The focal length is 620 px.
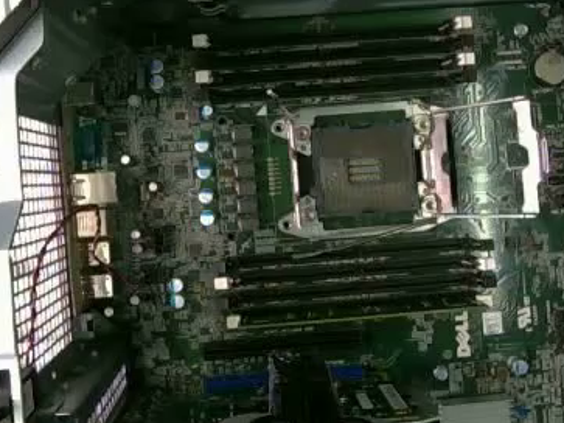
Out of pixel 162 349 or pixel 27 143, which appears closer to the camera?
pixel 27 143

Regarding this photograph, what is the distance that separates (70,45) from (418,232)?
215 mm

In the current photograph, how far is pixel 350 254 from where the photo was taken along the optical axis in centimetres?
35.8

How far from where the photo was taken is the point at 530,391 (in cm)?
37.0

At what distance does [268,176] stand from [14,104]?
166 millimetres

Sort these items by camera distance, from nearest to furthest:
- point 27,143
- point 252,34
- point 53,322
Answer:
point 27,143 → point 53,322 → point 252,34

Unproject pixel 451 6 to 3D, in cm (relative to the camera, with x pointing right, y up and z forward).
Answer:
(9.9, 11.9, 35.5)

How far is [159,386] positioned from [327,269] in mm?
118

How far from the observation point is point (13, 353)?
0.668 ft

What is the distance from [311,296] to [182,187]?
96mm

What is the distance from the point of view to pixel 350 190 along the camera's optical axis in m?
0.36

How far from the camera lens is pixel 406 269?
0.36 m

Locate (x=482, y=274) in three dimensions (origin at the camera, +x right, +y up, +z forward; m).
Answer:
(0.113, -0.035, 0.354)

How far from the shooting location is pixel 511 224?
364mm

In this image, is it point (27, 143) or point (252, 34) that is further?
point (252, 34)

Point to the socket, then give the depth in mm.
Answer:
(364, 165), 356 mm

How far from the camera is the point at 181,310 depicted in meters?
0.36

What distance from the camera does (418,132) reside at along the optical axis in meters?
0.35
